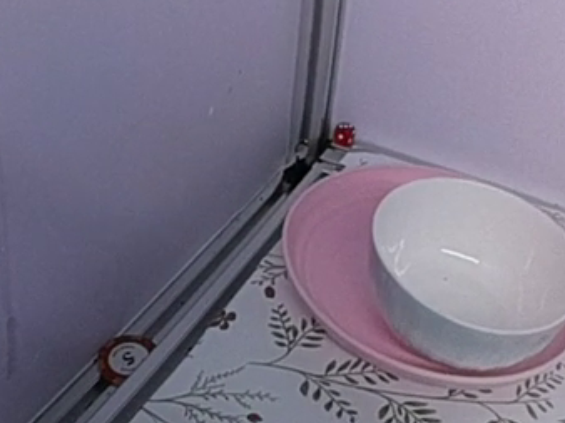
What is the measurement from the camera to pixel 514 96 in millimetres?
452

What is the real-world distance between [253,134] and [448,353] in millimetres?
257

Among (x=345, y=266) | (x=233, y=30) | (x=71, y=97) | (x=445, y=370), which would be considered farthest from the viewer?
(x=233, y=30)

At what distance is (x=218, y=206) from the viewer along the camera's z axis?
432 millimetres

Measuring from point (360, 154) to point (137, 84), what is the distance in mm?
242

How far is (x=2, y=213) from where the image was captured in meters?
0.23

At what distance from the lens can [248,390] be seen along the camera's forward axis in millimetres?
279

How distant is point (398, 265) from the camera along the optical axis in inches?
12.09

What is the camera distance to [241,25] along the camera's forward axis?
379 millimetres

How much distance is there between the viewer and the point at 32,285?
26.2 cm

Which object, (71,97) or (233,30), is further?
(233,30)

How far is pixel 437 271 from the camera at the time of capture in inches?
12.40

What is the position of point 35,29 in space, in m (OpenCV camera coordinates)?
(-0.100, -0.076, 0.211)

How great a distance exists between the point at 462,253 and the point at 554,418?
0.11 m

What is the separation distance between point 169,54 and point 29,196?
11.9 centimetres

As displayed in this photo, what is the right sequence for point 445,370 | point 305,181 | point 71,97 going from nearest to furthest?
point 71,97
point 445,370
point 305,181

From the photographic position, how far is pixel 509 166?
1.584 ft

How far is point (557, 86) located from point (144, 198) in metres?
0.34

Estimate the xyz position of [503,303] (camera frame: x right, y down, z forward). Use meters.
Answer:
(0.125, 0.051, 0.301)

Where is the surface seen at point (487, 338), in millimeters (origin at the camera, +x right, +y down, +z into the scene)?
(91, 55, 238)

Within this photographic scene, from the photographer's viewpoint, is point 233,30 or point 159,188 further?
point 233,30

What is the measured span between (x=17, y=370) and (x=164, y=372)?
78mm

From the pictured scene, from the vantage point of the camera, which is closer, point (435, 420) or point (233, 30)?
point (435, 420)
